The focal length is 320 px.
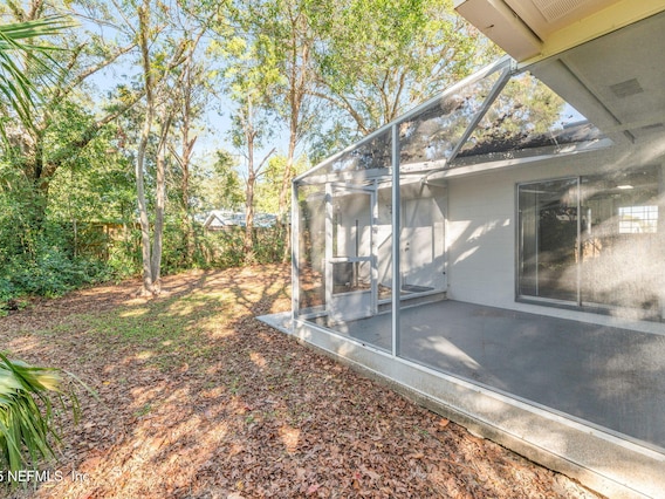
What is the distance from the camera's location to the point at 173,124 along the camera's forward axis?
12.0 meters

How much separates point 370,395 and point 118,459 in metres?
2.08

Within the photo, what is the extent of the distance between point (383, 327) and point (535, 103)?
2892 millimetres

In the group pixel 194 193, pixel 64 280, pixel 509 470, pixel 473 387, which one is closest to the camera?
pixel 509 470

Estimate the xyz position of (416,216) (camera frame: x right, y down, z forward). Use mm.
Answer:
(1503, -597, 5746)

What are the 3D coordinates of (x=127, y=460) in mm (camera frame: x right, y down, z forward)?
(-1449, 1492, 2279)

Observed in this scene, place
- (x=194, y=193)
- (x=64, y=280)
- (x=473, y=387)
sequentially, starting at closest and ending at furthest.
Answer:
(x=473, y=387), (x=64, y=280), (x=194, y=193)

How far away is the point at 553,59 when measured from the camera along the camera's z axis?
213 cm

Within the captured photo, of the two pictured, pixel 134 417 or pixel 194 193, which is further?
pixel 194 193

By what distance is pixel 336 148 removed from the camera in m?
12.8

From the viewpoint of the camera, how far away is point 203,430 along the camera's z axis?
2637 mm

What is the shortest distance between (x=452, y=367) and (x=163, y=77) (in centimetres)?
864

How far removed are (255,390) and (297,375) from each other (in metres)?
0.53

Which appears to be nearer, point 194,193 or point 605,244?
point 605,244

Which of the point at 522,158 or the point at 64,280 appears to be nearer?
the point at 522,158

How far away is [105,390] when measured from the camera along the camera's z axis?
10.8ft

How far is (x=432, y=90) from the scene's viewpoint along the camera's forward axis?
1047cm

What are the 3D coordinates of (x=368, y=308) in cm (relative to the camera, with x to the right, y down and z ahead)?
(58, 96, 520)

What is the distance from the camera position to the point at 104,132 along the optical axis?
8.86m

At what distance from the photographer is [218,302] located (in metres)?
7.22

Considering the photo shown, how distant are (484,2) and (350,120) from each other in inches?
441

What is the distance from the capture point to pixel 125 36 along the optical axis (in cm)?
804

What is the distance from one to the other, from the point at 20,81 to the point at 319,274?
387 cm
